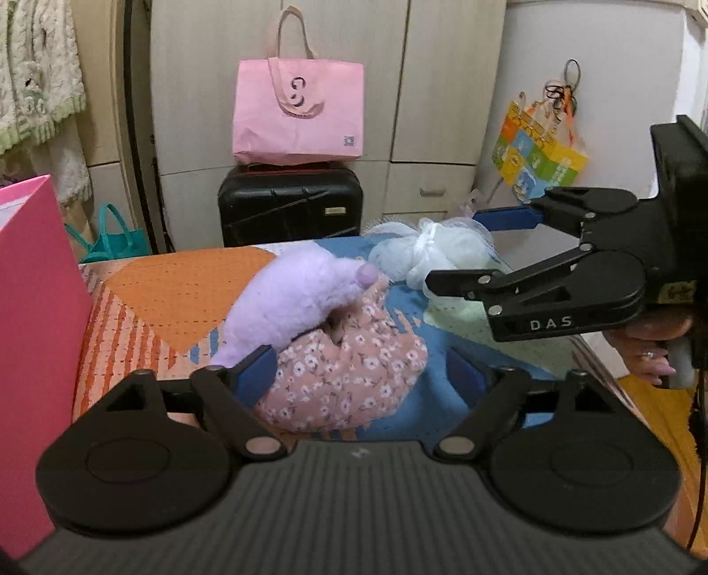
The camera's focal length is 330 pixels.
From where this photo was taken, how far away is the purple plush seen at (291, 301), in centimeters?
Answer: 15.3cm from the camera.
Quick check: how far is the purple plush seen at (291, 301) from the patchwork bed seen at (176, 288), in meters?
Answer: Around 0.131m, point to point.
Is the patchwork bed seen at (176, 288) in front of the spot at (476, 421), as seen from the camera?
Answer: No
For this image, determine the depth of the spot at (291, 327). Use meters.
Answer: Close to 0.155m.
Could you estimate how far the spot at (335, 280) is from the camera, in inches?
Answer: Close to 6.2in.
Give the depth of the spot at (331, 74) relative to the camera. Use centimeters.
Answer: It's about 69.6cm away.
